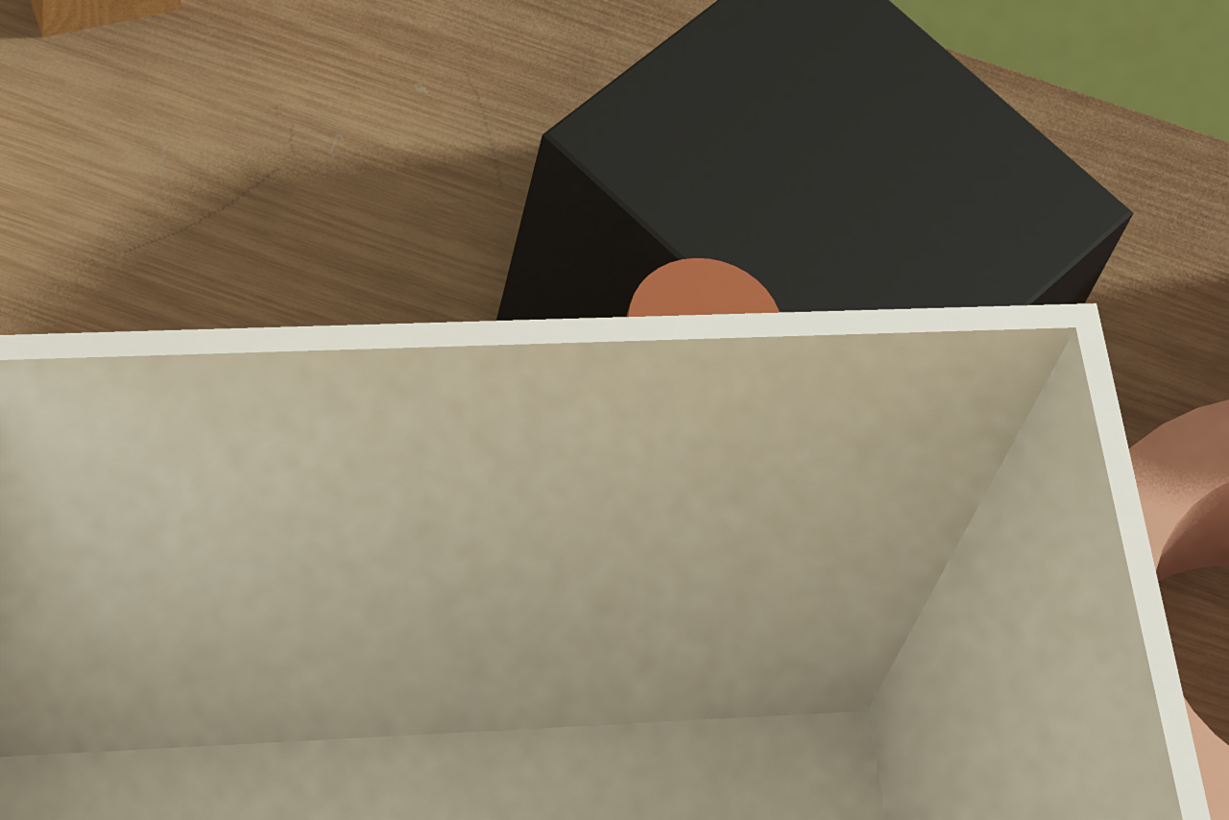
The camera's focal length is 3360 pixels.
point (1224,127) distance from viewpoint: 48.8 inches
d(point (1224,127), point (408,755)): 24.2 inches
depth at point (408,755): 28.1 inches
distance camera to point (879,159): 28.0 inches
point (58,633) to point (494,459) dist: 4.0 inches
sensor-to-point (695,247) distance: 27.2 inches
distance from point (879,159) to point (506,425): 5.7 inches
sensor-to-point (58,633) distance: 25.6 inches
